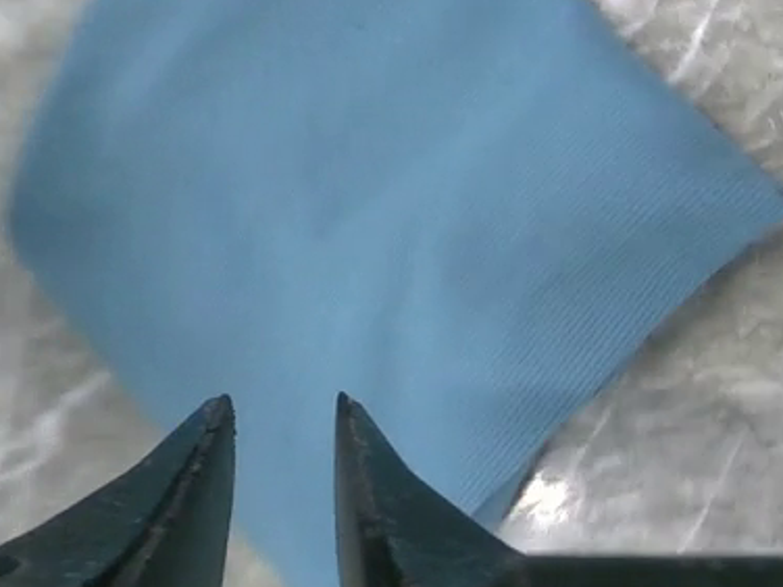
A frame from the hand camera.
Question: State whether the teal cloth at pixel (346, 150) appears left or right of the gripper.
Answer: right

Question: The teal cloth — how far ahead of the fingertips along the approach axis?
Answer: It's 11.2 centimetres.

